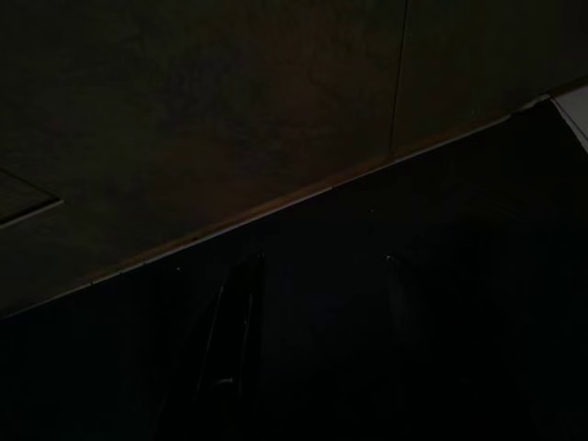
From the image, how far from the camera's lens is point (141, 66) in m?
0.345

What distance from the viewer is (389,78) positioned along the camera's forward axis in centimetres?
46.7

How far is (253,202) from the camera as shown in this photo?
25.60 inches

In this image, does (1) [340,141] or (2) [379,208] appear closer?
(1) [340,141]

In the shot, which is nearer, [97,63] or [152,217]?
[97,63]

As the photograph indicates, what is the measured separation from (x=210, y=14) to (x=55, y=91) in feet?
0.529

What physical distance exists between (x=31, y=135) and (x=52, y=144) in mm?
22

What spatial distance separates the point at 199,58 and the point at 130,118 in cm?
10.6

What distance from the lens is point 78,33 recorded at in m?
0.302

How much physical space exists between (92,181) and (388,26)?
1.300ft

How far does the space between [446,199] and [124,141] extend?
56.6 cm

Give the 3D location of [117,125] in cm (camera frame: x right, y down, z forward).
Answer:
(-19.1, -9.8, 40.0)

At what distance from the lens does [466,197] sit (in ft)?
2.319

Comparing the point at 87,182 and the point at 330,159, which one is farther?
the point at 330,159

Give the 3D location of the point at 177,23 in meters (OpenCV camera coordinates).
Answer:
(-0.100, -0.165, 0.318)

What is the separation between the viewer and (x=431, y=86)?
51.3 centimetres

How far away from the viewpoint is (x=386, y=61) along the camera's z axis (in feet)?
1.436

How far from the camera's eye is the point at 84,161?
0.436 meters

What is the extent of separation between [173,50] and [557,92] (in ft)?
2.255

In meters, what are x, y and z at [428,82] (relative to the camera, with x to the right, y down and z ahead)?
(0.181, -0.181, 0.503)

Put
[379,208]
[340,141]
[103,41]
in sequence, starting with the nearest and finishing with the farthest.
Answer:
[103,41]
[340,141]
[379,208]

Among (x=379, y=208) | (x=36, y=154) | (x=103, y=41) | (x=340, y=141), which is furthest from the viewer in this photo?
(x=379, y=208)

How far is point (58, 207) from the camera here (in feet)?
1.647
